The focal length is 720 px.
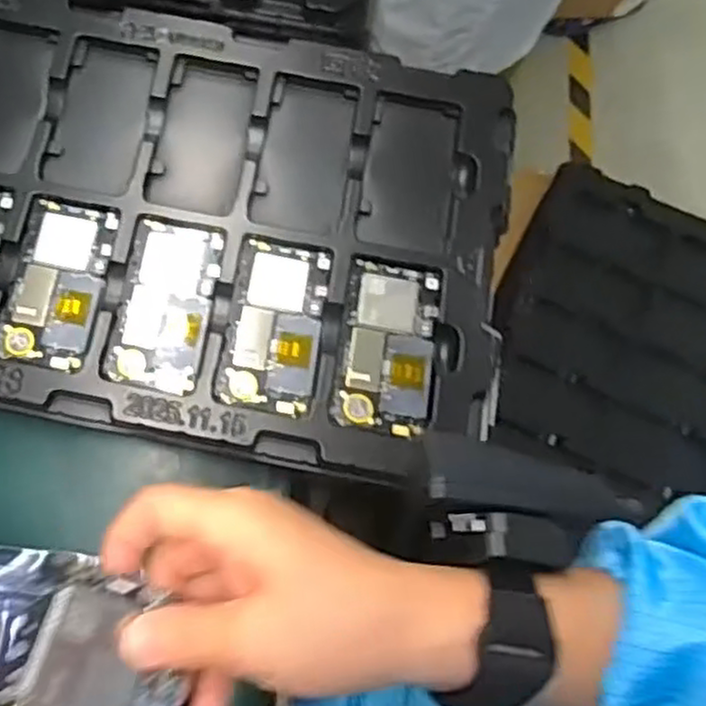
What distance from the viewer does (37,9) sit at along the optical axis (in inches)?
20.99

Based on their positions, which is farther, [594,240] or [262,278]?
[594,240]

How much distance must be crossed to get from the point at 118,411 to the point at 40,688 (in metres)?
0.26

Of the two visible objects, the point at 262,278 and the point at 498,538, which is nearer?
the point at 498,538

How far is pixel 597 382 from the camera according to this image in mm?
991

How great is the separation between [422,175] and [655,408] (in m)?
0.55

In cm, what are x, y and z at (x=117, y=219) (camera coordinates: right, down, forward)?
(-18.1, -10.4, 52.3)

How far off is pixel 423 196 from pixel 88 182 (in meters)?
0.27

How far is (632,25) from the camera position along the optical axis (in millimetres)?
1525

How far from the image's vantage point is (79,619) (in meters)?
0.27

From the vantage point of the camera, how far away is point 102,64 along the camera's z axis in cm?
55.4

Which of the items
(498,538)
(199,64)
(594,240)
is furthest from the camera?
(594,240)

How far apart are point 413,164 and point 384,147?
28mm

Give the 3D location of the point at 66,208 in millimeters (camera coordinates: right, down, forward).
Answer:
(-222, -113, 520)

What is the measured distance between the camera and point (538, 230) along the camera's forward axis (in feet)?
3.34

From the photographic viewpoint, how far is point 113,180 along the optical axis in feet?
1.79

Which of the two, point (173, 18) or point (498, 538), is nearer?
point (498, 538)

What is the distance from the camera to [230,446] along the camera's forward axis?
511 millimetres

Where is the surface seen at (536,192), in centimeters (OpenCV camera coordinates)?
(25.4, -23.7, 107.7)

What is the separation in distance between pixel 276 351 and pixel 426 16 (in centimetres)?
43.9

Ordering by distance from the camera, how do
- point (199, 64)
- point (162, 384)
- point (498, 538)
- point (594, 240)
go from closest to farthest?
point (498, 538) → point (162, 384) → point (199, 64) → point (594, 240)

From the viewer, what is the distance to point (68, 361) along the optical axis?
0.49 meters

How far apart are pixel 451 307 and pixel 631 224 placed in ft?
1.92
